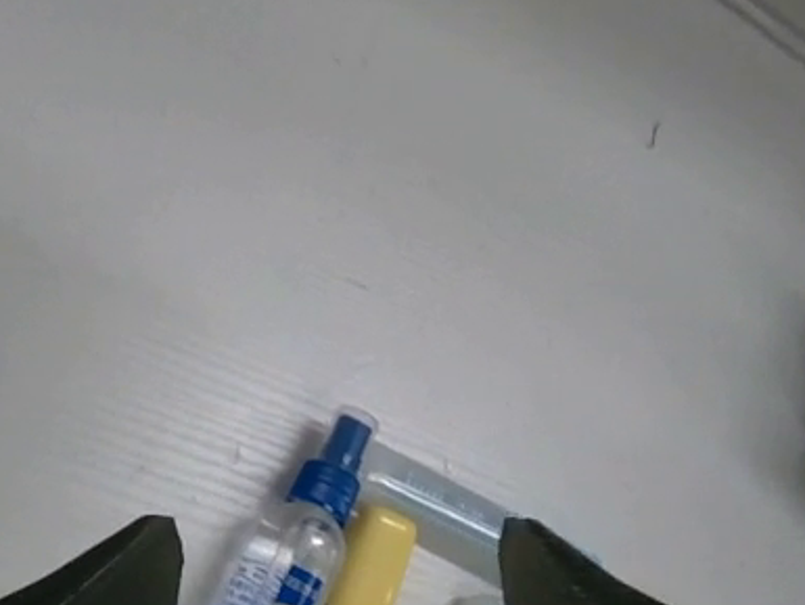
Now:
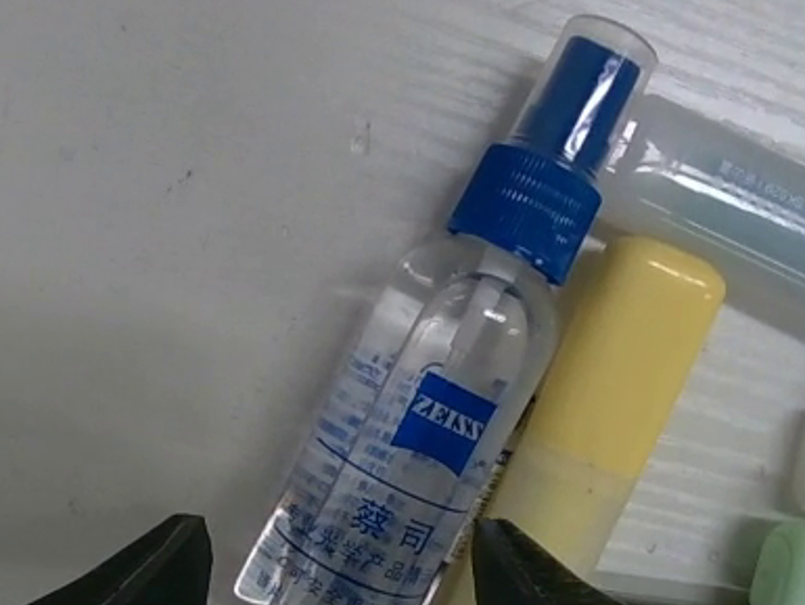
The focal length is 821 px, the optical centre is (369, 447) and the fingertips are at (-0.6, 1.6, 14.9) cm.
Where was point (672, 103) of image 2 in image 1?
[384, 446]
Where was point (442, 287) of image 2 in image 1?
[285, 529]
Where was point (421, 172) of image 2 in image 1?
[265, 473]
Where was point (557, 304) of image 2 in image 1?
[344, 536]
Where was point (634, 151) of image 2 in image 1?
[368, 467]
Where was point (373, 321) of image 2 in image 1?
[247, 549]
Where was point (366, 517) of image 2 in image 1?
out of view
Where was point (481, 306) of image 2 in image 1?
[309, 535]
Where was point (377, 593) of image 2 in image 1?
out of view
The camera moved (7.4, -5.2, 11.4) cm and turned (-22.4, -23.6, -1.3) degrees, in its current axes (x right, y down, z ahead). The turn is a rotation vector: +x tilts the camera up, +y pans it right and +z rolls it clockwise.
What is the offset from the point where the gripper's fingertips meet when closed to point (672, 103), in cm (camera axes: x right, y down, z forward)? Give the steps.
In image 1: (384, 446)
Lens distortion: small
Corrected for the turn = (384, 446) rotated by (22.4, 23.6, 1.3) degrees = (773, 88)
Shift in x = 773 - 672 = 101 px
Pixels from centre = 773 - 369 = 404 px
Depth = (focal length · move right - pixels from centre · move ahead) / shift = (821 · 7.4 - 404 · 11.4) / 101 = (6075.4 - 4605.6) / 101 = 1469.8 / 101 = 14.6 cm
Right of the camera = (x - centre x) · depth / focal length = (672 - 369) · 14.6 / 821 = 5.4 cm
Down from the camera = (y - centre y) · depth / focal length = (103 - 447) · 14.6 / 821 = -6.1 cm
From the fingertips = (right, down, depth) - fingertips = (5.4, -6.1, 14.6) - (-0.6, 1.6, 14.9) = (6.0, -7.7, -0.3) cm
Between the fingers? no
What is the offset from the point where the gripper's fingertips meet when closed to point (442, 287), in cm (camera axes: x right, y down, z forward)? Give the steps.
In image 1: (285, 529)
Lens distortion: small
Corrected for the turn = (285, 529) rotated by (22.4, 23.6, 1.3) degrees = (642, 194)
Shift in x = 642 - 442 = 200 px
Pixels from centre = 642 - 369 = 273 px
Depth = (focal length · move right - pixels from centre · move ahead) / shift = (821 · 7.4 - 273 · 11.4) / 200 = (6075.4 - 3112.2) / 200 = 2963.2 / 200 = 14.8 cm
Right of the camera = (x - centre x) · depth / focal length = (442 - 369) · 14.8 / 821 = 1.3 cm
Down from the camera = (y - centre y) · depth / focal length = (287 - 447) · 14.8 / 821 = -2.9 cm
From the fingertips = (right, down, depth) - fingertips = (1.3, -2.9, 14.8) - (-0.6, 1.6, 14.9) = (1.9, -4.5, -0.1) cm
Between the fingers? no
